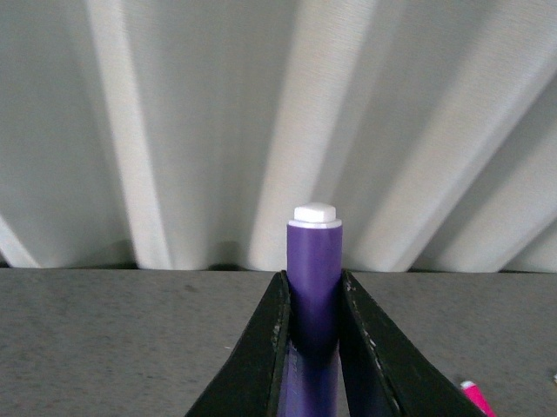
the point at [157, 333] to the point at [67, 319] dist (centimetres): 9.7
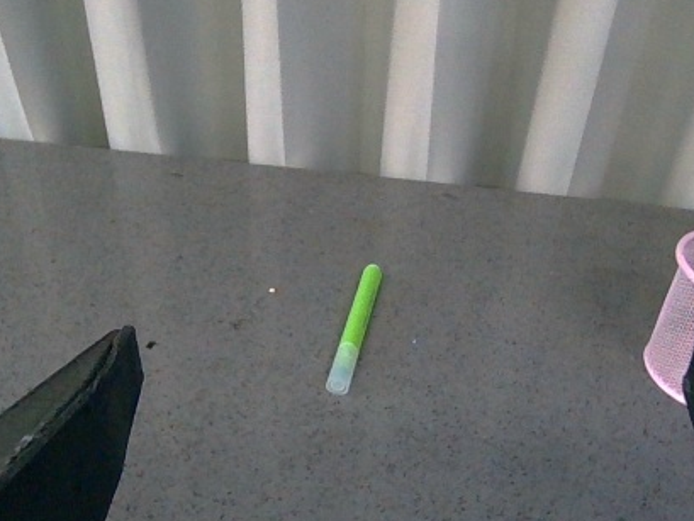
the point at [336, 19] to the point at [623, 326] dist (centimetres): 38.0
